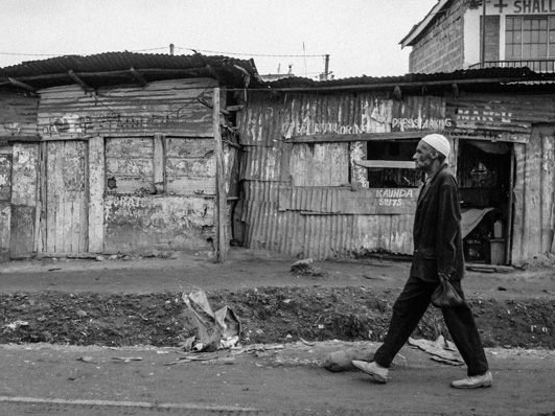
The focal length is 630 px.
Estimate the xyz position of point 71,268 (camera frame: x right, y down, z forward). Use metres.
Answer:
(-3.76, 1.10, 11.40)

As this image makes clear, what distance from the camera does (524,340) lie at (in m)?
8.19

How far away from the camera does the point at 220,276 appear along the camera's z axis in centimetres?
1032

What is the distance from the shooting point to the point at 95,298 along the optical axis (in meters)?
8.41

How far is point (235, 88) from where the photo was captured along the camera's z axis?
12342 millimetres

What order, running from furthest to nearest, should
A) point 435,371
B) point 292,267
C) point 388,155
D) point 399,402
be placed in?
1. point 388,155
2. point 292,267
3. point 435,371
4. point 399,402

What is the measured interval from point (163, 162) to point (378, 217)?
14.1 feet

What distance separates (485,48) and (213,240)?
9253 mm

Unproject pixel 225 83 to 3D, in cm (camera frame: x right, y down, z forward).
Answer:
(-100, -237, 1201)

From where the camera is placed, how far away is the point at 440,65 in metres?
18.8

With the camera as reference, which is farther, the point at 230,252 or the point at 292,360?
the point at 230,252

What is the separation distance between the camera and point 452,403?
4660mm

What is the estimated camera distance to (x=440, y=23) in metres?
18.9

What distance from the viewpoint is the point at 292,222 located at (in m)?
12.7

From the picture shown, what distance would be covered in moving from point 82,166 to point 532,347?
8.45 meters

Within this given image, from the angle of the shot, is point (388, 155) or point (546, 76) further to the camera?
point (388, 155)

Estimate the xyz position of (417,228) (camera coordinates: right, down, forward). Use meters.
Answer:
(1.15, 0.17, 5.29)

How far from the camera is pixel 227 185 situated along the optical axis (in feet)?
40.6

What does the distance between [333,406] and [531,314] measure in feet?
16.2

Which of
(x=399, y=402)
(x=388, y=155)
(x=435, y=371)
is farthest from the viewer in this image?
(x=388, y=155)

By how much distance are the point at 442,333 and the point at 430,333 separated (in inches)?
6.1

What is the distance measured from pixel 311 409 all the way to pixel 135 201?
8129mm

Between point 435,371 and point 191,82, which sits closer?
point 435,371
